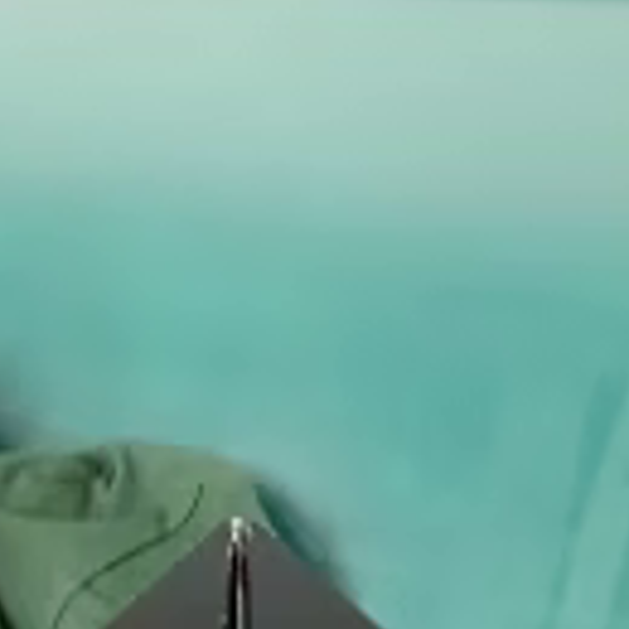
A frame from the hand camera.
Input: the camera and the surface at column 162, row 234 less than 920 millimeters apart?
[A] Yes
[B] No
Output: A
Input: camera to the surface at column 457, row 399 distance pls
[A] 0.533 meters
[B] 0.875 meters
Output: A
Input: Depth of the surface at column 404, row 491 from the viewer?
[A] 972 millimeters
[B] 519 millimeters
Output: B
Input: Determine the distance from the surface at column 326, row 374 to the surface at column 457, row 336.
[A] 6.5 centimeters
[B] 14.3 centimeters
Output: A
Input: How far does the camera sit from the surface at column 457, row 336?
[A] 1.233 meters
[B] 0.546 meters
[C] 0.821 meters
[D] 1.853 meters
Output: B
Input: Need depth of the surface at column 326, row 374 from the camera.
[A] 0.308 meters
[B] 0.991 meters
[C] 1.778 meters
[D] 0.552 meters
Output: D
